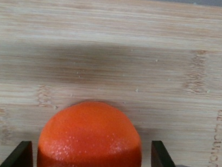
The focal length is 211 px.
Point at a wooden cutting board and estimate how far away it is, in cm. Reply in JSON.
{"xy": [147, 59], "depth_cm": 16.8}
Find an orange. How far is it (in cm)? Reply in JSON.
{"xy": [89, 151], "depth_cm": 12.5}
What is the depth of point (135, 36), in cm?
16.4
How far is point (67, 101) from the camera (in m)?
0.17
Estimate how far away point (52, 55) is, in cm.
16.4
